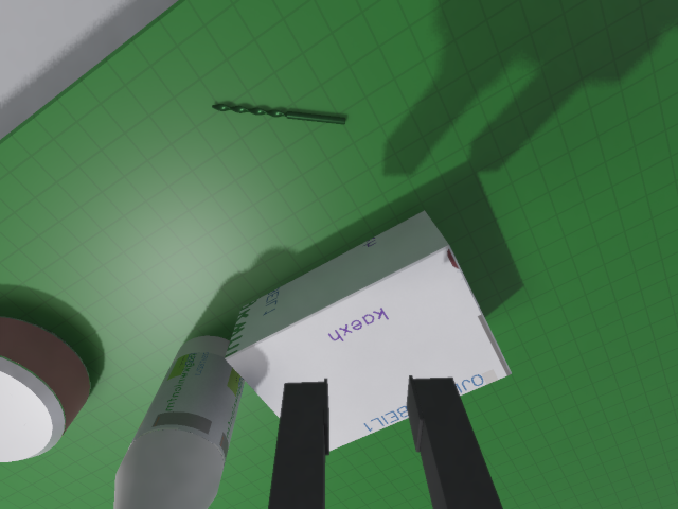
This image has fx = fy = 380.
**Question:** Depth of the box located at x=369, y=330 from the viewer (millimetres)? A rough figure will do. Write numbers in words.
**Answer:** One hundred seventy-nine millimetres.

**Question:** Find the depth of the bottle located at x=183, y=433. In millimetres, please. A rough figure will do. Write numbers in words.
**Answer:** One hundred seventy-one millimetres.

**Question:** Pixel x=246, y=444 or pixel x=473, y=56, farther from camera?
**Answer:** Pixel x=246, y=444.

